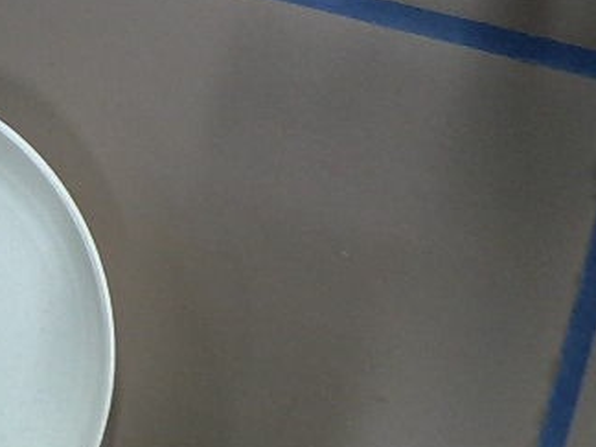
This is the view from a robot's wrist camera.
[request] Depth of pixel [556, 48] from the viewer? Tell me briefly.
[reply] Roughly 31.2 centimeters from the viewpoint.
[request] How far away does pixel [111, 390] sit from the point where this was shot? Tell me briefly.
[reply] Maybe 31.3 centimeters.
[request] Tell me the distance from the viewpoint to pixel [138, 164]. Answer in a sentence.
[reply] I'd say 33.0 centimeters.
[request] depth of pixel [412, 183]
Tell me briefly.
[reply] 32.0 centimeters, roughly.
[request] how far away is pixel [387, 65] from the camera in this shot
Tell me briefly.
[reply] 31.8 centimeters from the camera.
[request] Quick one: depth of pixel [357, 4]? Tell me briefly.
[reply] Around 31.8 centimeters.
